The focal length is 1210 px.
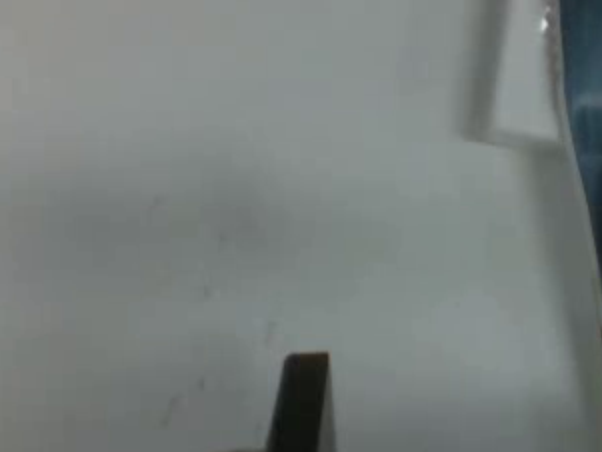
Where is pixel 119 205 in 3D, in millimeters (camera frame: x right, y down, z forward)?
(-36, -4, 243)

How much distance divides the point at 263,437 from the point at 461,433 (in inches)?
1.51

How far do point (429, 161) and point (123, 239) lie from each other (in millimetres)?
62

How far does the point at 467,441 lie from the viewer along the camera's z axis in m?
0.227

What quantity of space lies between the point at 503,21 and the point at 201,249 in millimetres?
73

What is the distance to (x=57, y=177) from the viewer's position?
246mm

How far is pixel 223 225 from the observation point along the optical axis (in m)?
0.238

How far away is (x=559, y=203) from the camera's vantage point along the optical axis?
225 mm

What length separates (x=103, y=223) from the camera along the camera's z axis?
24.3cm

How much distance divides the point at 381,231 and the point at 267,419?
0.140 feet

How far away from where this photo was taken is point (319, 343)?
9.20 inches

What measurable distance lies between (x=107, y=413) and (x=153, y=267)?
0.030 metres

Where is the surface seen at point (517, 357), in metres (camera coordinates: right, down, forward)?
(0.041, 0.025, 0.226)

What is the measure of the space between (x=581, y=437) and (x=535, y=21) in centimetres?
7.8

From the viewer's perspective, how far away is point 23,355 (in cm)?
24.6

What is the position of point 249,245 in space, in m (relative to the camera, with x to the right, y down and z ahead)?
(-0.010, 0.004, 0.237)

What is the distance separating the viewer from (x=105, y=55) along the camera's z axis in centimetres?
24.4

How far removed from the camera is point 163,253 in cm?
24.1
